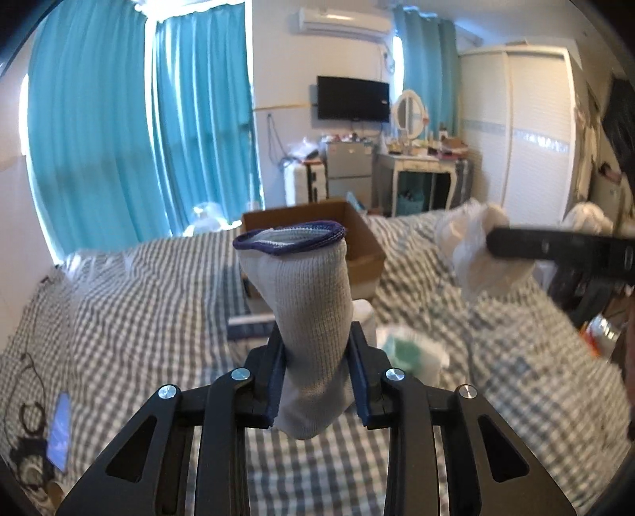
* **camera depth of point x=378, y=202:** 241 cm
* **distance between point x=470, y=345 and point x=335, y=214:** 36 cm
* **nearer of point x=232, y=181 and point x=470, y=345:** point x=470, y=345
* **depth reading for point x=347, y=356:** 10 cm
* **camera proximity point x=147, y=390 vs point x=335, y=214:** point x=147, y=390
